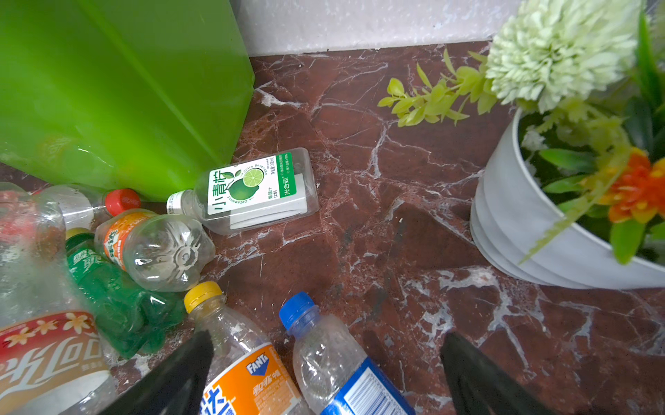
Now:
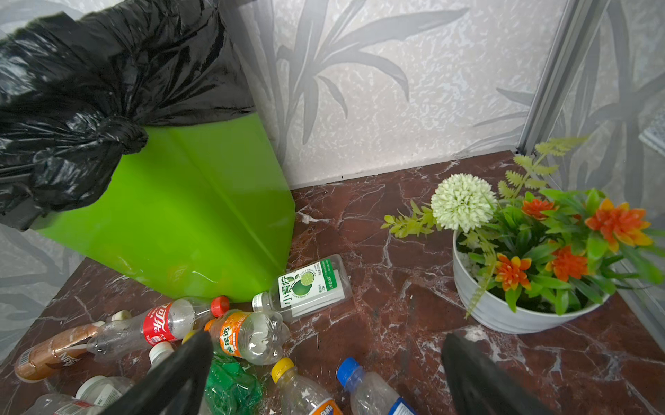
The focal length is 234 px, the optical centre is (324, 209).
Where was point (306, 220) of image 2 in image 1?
[266, 101]
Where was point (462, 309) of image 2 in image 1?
[469, 243]
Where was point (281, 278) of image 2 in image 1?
[213, 173]
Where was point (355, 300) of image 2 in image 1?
[322, 216]
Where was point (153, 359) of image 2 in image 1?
[7, 262]
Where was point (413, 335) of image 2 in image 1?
[394, 270]
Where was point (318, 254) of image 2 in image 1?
[277, 150]
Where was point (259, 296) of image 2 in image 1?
[178, 194]
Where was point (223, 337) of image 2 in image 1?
[108, 245]
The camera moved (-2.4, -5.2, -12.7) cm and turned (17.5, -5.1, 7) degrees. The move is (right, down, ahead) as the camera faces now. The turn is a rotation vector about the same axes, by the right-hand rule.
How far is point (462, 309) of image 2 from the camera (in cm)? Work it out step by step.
In image 1: (469, 243)
Lens distortion: small
Corrected for the turn = (469, 243) rotated by (-17.5, 5.1, -7) degrees = (523, 304)
Shift in x = 523 − 462 = 61 px
Pixels from centre = 523 − 324 = 199 px
Depth = (focal length × move right − pixels from centre × move ahead) / shift = (234 × (-2.4) − 199 × (-12.7)) / 61 = (-561.6 − (-2527.3)) / 61 = 1965.7 / 61 = 32.2 cm
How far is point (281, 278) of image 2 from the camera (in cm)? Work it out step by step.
In image 1: (213, 173)
Lens distortion: small
Corrected for the turn = (213, 173) rotated by (-17.5, 5.1, -7) degrees = (238, 257)
Shift in x = 238 − 281 = -43 px
Pixels from centre = 238 − 324 = -86 px
Depth = (focal length × move right − pixels from centre × move ahead) / shift = (234 × (-2.4) − (-86) × (-12.7)) / (-43) = (-561.6 − 1092.2) / (-43) = -1653.8 / (-43) = 38.5 cm
